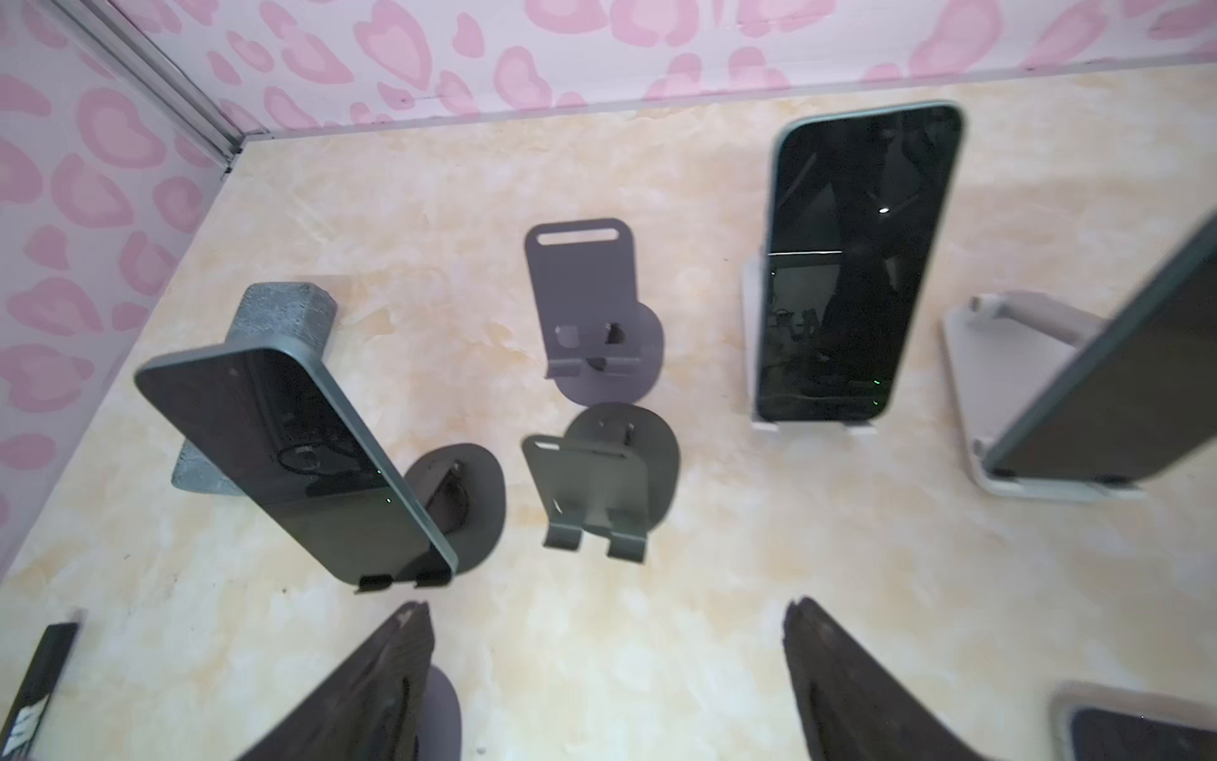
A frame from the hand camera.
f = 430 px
1. A scanner reads this picture one horizontal line at a time, beginning with the top line. Which of the phone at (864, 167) or the grey block at (293, 310) does it reach first?
The phone.
2. For someone facing the lens head-on, which arm, left or right, could reach the phone without crossing their body?
Left.
3. Suppose the robot wants the phone dead centre in its view. Should it rotate the camera right or left?
Right.
4. To get the phone sharp after focusing on the grey block at (293, 310), would the focus have to move closer in?
Yes.
5. If you cut the photo in half but wanted to keep the grey block at (293, 310), which half would you keep, left or right?
Left.
6. If the phone were picked up and set down right beside the grey block at (293, 310), would it have moved mostly toward the camera or away from the camera?
Away from the camera.
